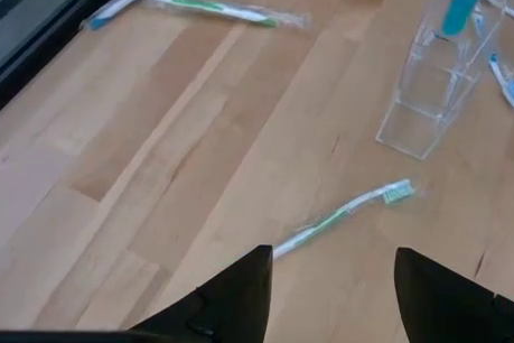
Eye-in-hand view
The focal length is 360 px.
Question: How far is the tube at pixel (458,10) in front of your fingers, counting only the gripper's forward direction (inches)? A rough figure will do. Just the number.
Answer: 10

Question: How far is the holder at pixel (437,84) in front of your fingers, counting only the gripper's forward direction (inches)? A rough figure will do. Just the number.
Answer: 13

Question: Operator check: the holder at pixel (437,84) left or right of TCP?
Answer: right

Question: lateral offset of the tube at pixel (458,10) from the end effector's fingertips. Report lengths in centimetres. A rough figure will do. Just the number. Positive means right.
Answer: 13

